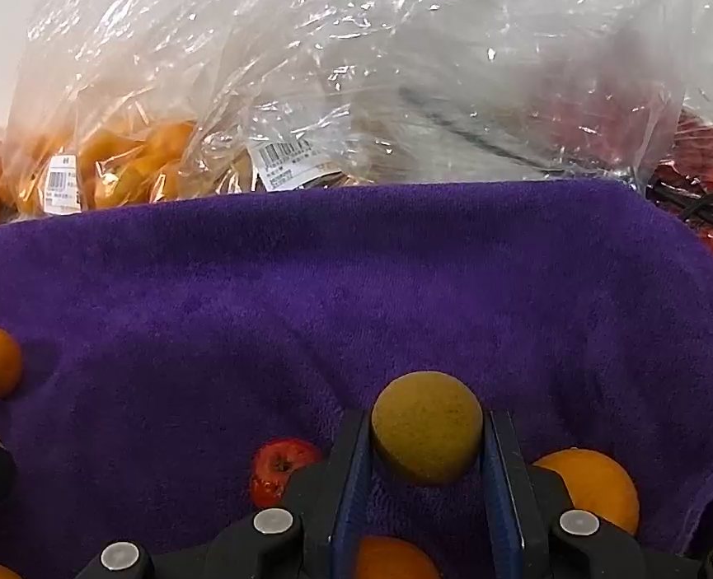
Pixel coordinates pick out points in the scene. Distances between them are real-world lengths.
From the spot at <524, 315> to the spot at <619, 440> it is 6.2cm.
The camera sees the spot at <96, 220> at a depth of 21.4cm.
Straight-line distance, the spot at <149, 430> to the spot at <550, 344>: 14.1cm.
